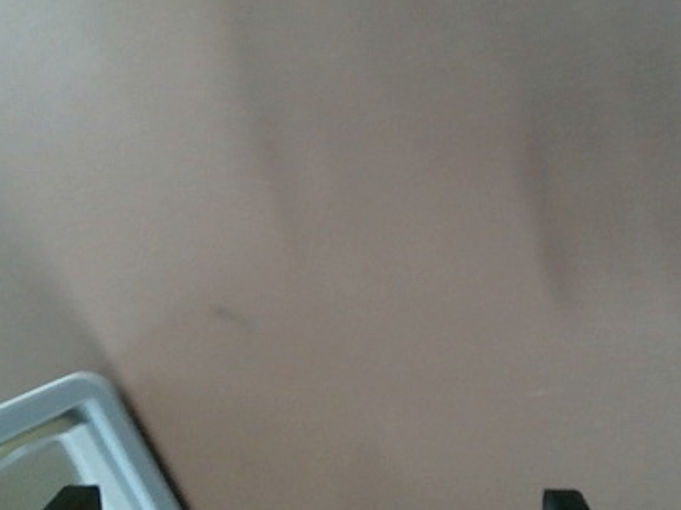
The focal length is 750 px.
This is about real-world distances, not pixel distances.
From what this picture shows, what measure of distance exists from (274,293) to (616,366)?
0.12 m

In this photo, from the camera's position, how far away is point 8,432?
29.2 centimetres

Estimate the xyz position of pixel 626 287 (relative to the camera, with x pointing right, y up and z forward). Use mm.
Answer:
(81, -9, 209)

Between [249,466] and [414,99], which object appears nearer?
[414,99]

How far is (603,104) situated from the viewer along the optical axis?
0.662 ft

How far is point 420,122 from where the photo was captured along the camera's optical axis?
0.23 m

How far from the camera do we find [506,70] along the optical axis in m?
0.21

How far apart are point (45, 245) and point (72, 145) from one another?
0.171 ft

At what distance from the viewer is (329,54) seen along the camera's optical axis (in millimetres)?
244

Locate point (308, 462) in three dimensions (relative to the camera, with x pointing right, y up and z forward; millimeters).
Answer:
(-12, -79, 285)

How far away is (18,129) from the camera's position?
33.6 cm

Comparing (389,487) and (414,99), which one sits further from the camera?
(389,487)

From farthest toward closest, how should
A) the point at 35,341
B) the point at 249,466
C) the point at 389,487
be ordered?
the point at 35,341 → the point at 249,466 → the point at 389,487

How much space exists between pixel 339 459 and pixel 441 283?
3.26 inches

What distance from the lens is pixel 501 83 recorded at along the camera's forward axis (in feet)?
0.71

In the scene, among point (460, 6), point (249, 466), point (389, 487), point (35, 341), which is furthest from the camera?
point (35, 341)

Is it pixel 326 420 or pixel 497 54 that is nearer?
pixel 497 54

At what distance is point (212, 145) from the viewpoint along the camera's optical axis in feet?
0.91

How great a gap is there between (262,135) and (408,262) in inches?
2.76

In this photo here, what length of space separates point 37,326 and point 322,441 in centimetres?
16.2

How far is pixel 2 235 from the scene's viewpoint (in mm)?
358

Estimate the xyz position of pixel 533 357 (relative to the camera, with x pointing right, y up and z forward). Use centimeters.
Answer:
(6.0, -3.1, 22.8)
